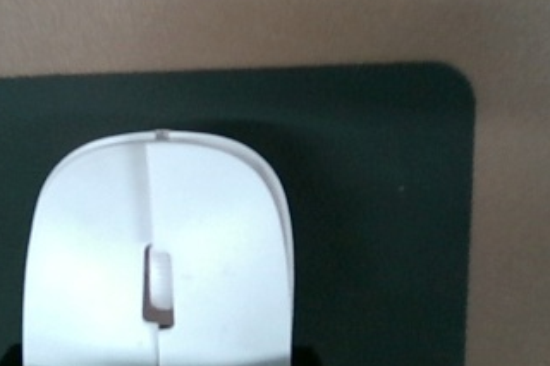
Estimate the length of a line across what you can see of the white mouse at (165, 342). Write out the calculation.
Physical size ≈ 5.8 cm
Edges: (23, 342), (289, 342)
Size in the image = 289 - 23 = 266 px
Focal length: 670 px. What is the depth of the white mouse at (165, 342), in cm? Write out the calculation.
Distance = focal length · physical size / size in the image = 670 · 5.8 / 266 = 14.6 cm
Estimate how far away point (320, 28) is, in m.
0.167
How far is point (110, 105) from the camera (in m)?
0.175
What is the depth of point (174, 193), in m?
0.140
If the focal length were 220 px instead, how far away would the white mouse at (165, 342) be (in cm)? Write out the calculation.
Distance = focal length · physical size / size in the image = 220 · 5.8 / 266 = 4.8 cm
